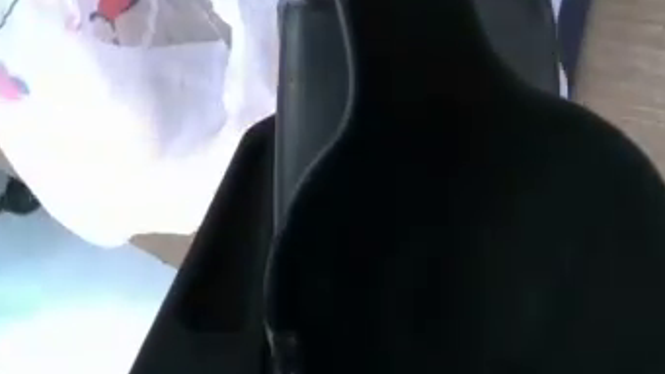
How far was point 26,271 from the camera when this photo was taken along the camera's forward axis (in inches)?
84.77

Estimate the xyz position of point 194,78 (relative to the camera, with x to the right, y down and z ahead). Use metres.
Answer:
(-0.088, -0.069, 0.404)

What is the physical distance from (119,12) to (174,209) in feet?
0.510

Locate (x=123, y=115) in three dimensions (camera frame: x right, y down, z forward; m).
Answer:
(-0.135, -0.047, 0.412)

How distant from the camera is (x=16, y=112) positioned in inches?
15.14

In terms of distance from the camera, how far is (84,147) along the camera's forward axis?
394 millimetres

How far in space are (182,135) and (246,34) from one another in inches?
4.15

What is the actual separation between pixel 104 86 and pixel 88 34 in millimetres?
36

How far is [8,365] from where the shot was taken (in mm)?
2312

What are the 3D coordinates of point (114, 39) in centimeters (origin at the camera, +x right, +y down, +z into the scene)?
(-14.8, -10.0, 42.7)

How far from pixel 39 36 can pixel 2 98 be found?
0.045 metres

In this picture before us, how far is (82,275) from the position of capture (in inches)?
76.05

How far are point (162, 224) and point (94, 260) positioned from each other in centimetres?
160.9

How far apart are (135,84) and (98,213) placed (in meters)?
0.103

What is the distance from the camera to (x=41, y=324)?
6.960ft

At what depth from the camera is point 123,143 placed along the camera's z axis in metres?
0.399

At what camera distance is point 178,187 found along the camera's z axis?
0.347m

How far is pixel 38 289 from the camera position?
2.116 meters
